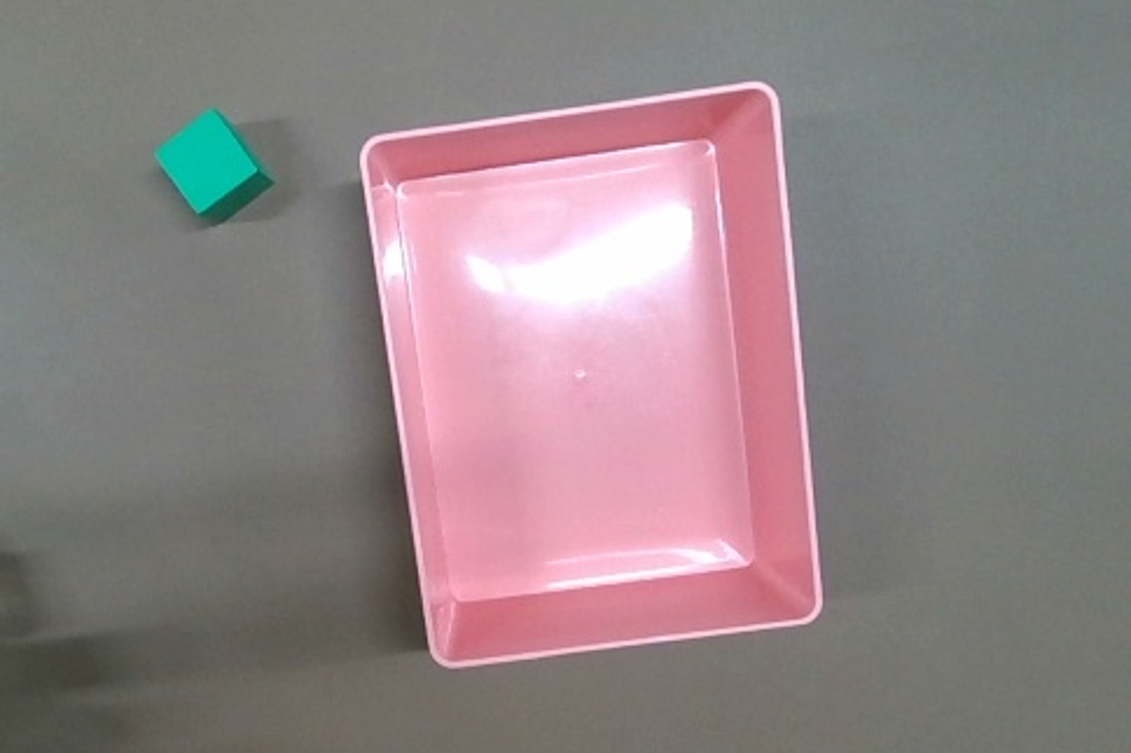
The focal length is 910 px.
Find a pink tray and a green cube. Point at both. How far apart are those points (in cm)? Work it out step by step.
Pink tray: pixel (585, 263), depth ~ 61.6 cm
Green cube: pixel (206, 157), depth ~ 57.1 cm
Gap in the image plane ~ 25.3 cm
Depth gap = 61.6 - 57.1 = 4.5 cm
Straight-line distance = sqrt(gap in the image plane**2 + depth gap**2) = sqrt(25.3**2 + 4.5**2) = 25.7 cm
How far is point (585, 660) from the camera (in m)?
0.66
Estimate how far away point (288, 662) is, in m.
0.67
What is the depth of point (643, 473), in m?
0.64
